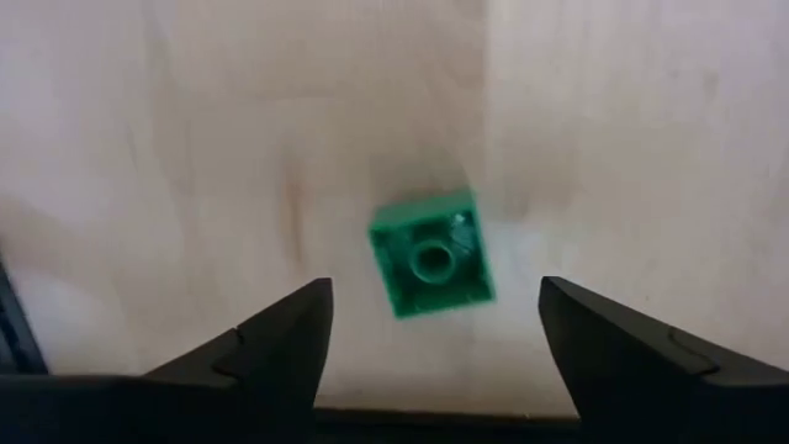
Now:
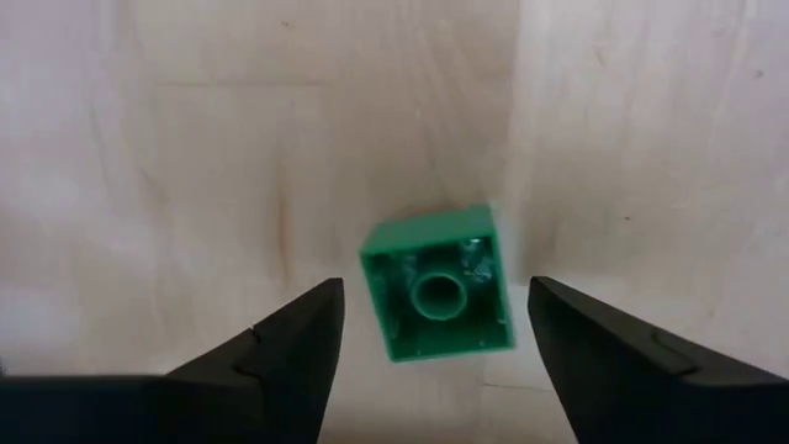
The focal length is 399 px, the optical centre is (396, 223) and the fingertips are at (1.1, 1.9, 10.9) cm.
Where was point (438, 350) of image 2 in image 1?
[433, 306]
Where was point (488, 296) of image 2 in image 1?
[473, 260]
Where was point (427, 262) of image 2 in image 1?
[421, 235]
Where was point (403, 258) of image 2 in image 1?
[402, 233]
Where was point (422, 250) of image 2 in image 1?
[417, 226]
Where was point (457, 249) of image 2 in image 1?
[445, 224]
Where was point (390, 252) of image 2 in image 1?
[390, 229]
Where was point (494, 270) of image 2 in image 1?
[477, 238]
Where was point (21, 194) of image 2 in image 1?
[59, 201]
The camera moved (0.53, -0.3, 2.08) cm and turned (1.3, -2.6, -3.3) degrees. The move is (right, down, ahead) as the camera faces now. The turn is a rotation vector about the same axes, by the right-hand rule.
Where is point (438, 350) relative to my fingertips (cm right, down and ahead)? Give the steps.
Same point in image 1: (433, 306)
Lens distortion: small
With the camera's turn undone = (433, 306) rotated by (-1.3, 2.6, 3.3) degrees = (446, 318)
Shift in y = 318 − 350 = -32 px
Pixels from centre = 318 − 223 = 95 px
Depth = (focal length × move down − pixels from centre × move ahead) / shift = (399 × (-0.3) − 95 × 2.08) / (-32) = (-119.7 − 197.6) / (-32) = -317.3 / (-32) = 9.9 cm
Right of the camera = (x − centre x) × depth / focal length = (438 − 396) × 9.9 / 399 = 1.0 cm
Down from the camera = (y − centre y) × depth / focal length = (350 − 223) × 9.9 / 399 = 3.2 cm
Offset = (right, down, depth) − fingertips = (1.0, 3.2, 9.9) − (1.1, 1.9, 10.9) = (-0.1, 1.3, -1.0) cm
Between the fingers? yes
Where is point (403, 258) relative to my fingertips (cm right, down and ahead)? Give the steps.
Same point in image 1: (402, 233)
Lens distortion: small
With the camera's turn undone = (402, 233) rotated by (-1.3, 2.6, 3.3) degrees = (419, 243)
Shift in x = 419 − 403 = 16 px
Pixels from centre = 419 − 396 = 23 px
Depth = (focal length × move right − pixels from centre × move ahead) / shift = (399 × 0.53 − 23 × 2.08) / 16 = (211.47 − 47.84) / 16 = 163.63 / 16 = 10.2 cm
Right of the camera = (x − centre x) × depth / focal length = (403 − 396) × 10.2 / 399 = 0.2 cm
Down from the camera = (y − centre y) × depth / focal length = (258 − 223) × 10.2 / 399 = 0.9 cm
Offset = (right, down, depth) − fingertips = (0.2, 0.9, 10.2) − (1.1, 1.9, 10.9) = (-0.9, -1.0, -0.7) cm
Between the fingers? maybe
